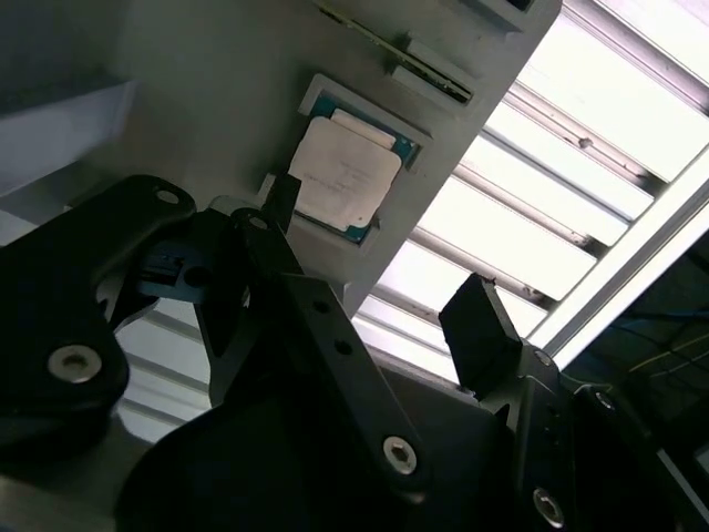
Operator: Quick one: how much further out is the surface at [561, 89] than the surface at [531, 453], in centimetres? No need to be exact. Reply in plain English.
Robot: About 12 centimeters.
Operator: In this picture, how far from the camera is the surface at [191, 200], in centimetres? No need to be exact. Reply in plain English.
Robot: About 10 centimeters from the camera.
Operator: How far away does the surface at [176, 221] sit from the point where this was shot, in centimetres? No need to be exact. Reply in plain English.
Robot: It's 10 centimeters away.
